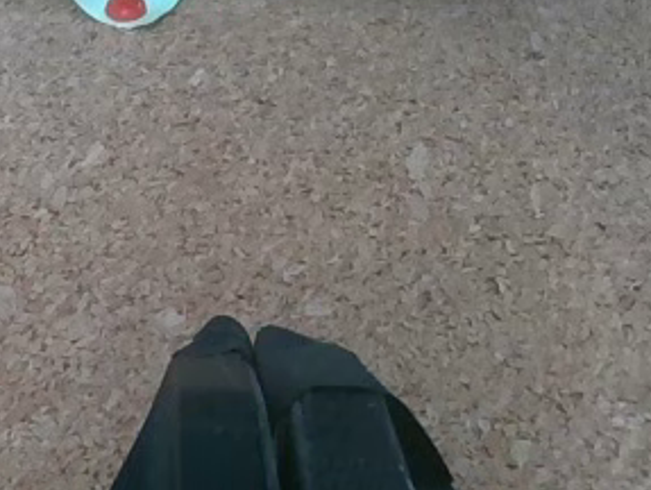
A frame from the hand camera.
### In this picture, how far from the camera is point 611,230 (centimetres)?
12.9 centimeters.

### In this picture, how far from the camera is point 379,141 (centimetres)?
14.0 centimeters.

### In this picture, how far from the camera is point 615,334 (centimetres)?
11.6 centimeters.

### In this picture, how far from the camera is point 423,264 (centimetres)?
12.3 centimeters.

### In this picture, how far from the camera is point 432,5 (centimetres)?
16.8 centimeters.

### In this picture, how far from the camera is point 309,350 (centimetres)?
9.4 centimeters.

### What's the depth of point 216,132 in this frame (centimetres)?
14.1 centimeters.

